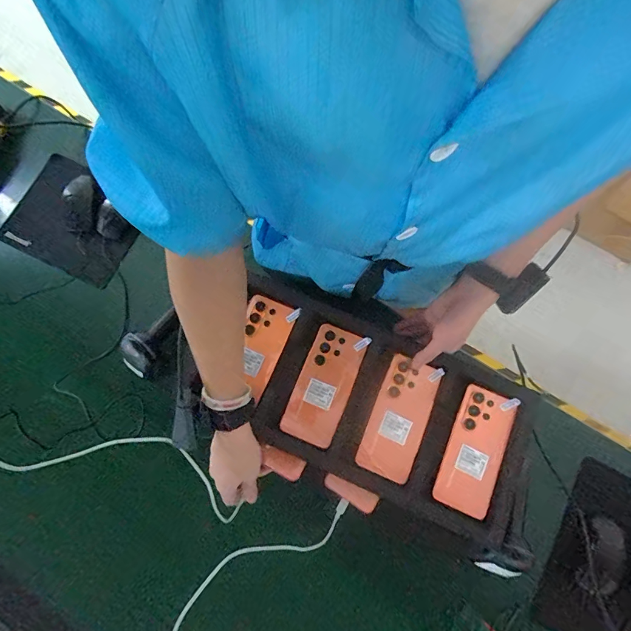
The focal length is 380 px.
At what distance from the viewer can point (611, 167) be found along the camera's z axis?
0.263 m

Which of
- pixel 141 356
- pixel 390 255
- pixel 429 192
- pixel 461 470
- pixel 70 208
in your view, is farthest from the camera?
pixel 70 208

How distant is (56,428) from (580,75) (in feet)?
2.245

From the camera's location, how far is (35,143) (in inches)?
27.40

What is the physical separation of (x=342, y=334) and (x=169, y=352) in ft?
0.936

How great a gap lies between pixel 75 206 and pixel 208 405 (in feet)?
1.604

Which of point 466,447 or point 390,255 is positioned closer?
point 390,255

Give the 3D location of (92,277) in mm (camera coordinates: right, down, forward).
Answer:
(-397, -67, 675)

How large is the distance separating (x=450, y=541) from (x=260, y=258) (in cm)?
49.3

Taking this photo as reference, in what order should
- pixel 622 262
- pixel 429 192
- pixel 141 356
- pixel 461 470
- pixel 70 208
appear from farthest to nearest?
pixel 622 262 > pixel 70 208 > pixel 141 356 > pixel 461 470 > pixel 429 192

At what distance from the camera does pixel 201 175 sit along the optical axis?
26.6 cm

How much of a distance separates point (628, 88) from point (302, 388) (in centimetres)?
45.5

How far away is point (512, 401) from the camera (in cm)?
54.6

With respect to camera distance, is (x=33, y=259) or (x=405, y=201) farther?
(x=33, y=259)

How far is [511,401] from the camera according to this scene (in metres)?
0.545

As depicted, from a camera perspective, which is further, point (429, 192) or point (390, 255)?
point (390, 255)

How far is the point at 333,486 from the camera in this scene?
1.741ft

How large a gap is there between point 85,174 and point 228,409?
546mm

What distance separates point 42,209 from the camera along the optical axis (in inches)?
27.21

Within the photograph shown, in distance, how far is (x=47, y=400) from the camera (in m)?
0.564

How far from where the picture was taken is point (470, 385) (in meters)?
0.552

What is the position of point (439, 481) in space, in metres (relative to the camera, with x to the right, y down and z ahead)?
(0.170, 0.229, 0.522)

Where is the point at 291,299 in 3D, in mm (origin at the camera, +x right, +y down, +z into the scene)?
(-36, -25, 589)
